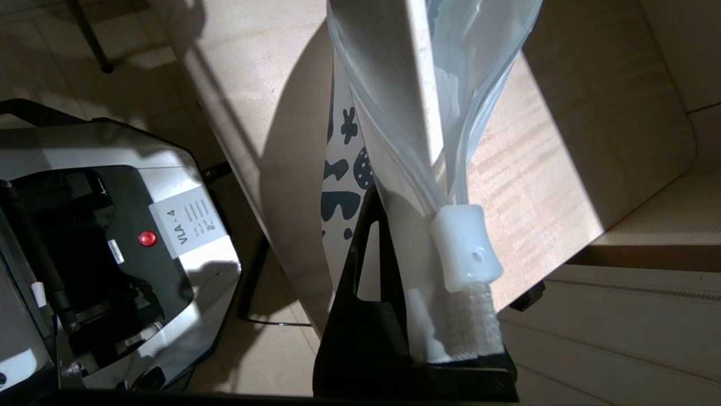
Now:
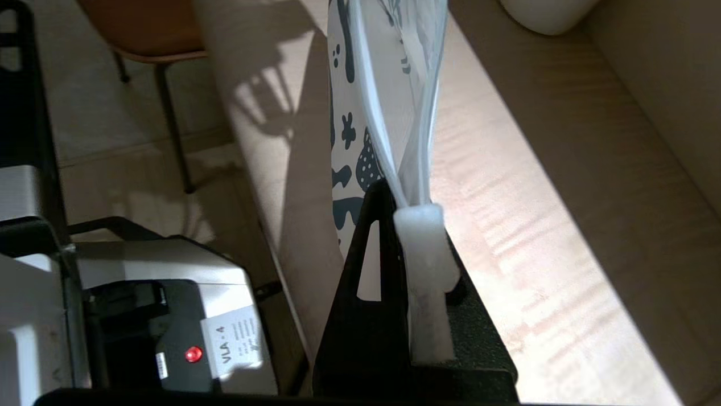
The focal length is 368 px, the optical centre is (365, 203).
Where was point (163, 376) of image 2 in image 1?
[119, 261]
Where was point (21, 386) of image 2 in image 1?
out of view
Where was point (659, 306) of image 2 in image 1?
[595, 143]
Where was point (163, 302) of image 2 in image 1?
[103, 192]
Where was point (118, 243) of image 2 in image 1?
[30, 130]
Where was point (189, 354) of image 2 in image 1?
[142, 238]
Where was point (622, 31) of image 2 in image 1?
out of view
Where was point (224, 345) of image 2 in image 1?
[178, 227]
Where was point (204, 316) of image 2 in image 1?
[151, 201]
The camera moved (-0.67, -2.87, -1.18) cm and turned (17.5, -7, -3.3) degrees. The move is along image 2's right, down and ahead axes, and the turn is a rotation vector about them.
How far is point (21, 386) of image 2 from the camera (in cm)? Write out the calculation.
In image 1: out of view, so can't triangulate
Depth ≈ 25.2 cm
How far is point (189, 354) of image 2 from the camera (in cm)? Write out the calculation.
In image 1: (142, 238)
Lens distortion: small
With the camera's turn undone = (142, 238) rotated by (-17.5, 7, 3.3) degrees = (182, 340)
Shift in y = 340 − 354 = -14 px
Pixels from centre = 340 − 203 = 137 px
Depth = (focal length × move down − pixels from centre × move ahead) / shift = (368 × (-2.87) − 137 × (-1.18)) / (-14) = (-1056.16 − (-161.66)) / (-14) = -894.5 / (-14) = 63.9 cm
